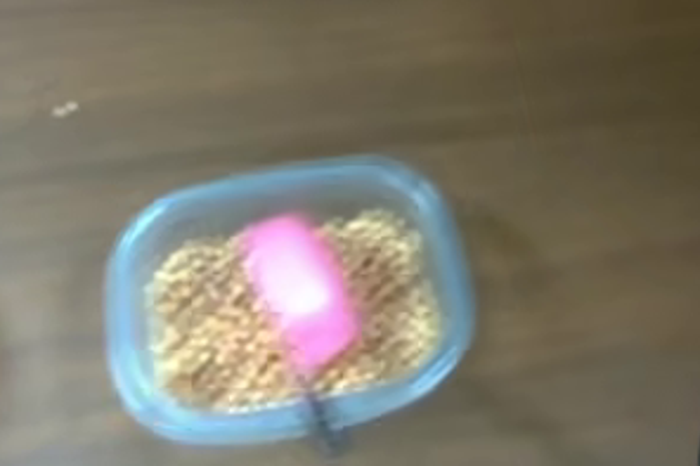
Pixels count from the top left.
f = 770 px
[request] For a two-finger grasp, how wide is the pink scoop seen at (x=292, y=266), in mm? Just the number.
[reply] 35
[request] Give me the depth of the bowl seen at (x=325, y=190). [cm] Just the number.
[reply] 38.3
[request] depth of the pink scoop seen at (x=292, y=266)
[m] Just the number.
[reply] 0.337
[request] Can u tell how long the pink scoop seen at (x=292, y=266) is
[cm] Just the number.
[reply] 6.9
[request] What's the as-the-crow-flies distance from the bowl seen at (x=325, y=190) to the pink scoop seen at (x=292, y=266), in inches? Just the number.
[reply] 2.2
